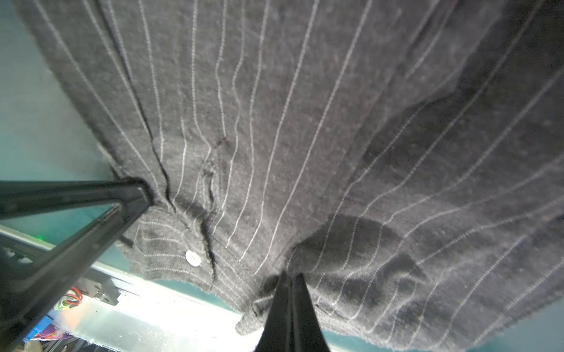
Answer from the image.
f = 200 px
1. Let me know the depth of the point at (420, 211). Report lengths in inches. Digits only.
3.1
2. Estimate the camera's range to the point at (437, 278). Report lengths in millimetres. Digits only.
98
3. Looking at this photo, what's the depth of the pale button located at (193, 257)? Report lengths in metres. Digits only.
0.140
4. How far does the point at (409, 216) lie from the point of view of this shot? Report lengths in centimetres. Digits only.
8.3
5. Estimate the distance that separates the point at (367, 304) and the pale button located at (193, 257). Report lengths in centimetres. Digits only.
11.7
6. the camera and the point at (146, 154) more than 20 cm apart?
no
